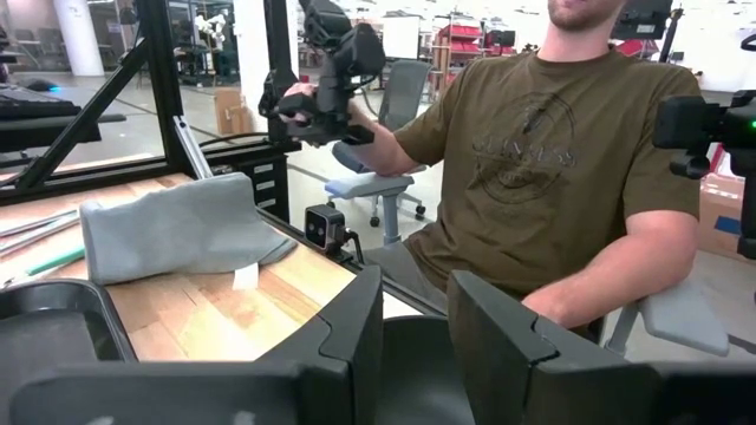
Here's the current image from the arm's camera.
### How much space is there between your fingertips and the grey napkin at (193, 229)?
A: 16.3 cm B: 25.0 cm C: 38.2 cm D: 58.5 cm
C: 38.2 cm

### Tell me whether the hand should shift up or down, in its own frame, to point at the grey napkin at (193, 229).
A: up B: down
B: down

